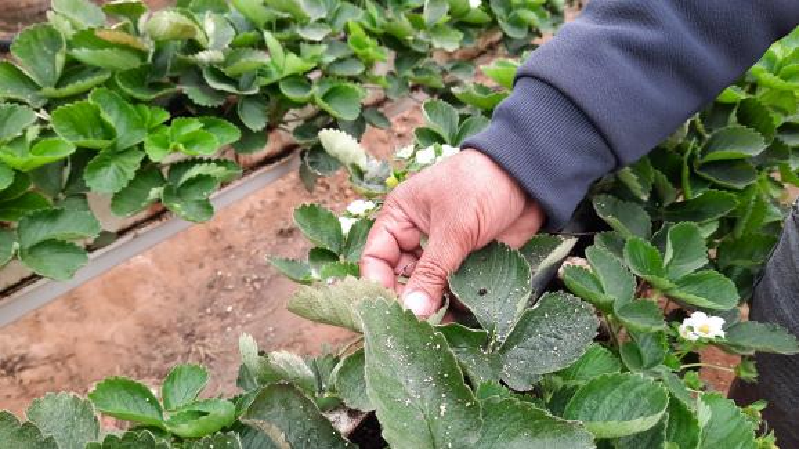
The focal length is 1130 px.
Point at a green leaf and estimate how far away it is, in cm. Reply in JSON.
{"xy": [292, 419], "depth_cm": 61.2}
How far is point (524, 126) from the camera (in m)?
0.81
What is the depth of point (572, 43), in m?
0.83
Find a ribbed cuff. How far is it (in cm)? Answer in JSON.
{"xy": [546, 148], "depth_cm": 81.1}
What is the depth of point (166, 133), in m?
1.06
